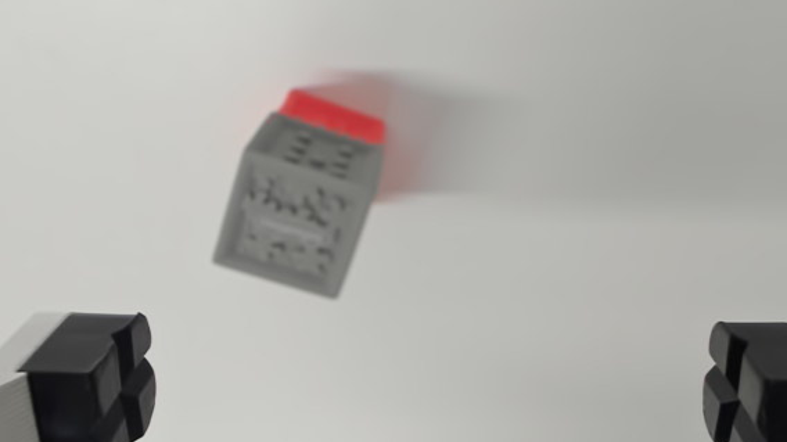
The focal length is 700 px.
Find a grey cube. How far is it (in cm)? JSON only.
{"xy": [308, 180], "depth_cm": 28.6}
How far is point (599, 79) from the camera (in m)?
0.378
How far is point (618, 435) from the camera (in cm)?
45.7
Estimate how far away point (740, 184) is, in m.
0.399
